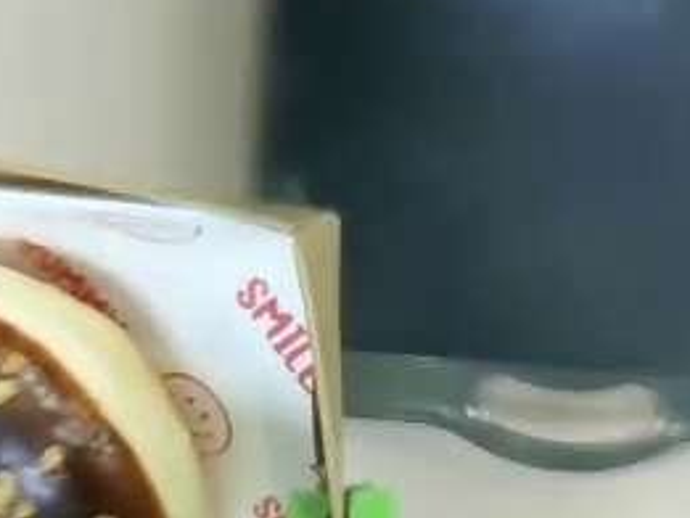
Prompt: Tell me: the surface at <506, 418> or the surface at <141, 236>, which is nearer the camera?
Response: surface at <141, 236>

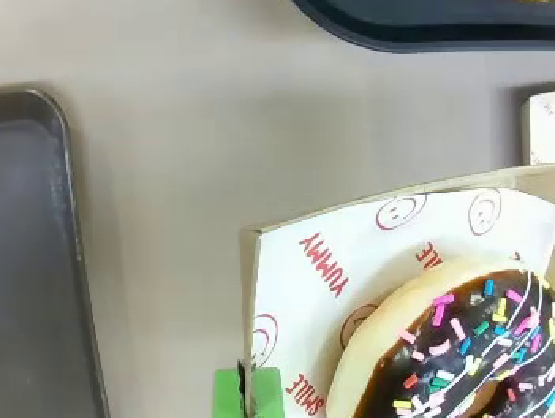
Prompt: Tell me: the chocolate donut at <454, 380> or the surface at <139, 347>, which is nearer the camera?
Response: chocolate donut at <454, 380>

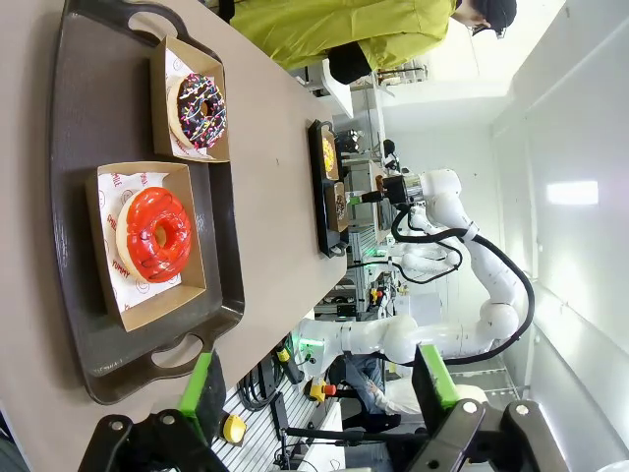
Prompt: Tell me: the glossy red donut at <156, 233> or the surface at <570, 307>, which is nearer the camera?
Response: glossy red donut at <156, 233>

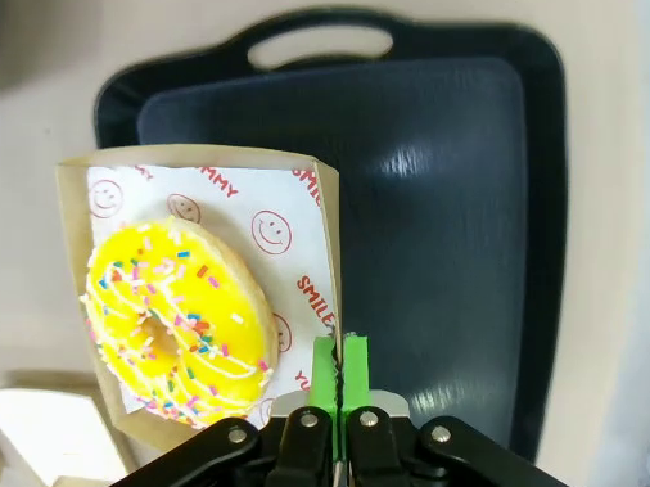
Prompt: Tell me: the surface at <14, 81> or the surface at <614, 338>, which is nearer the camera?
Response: surface at <14, 81>

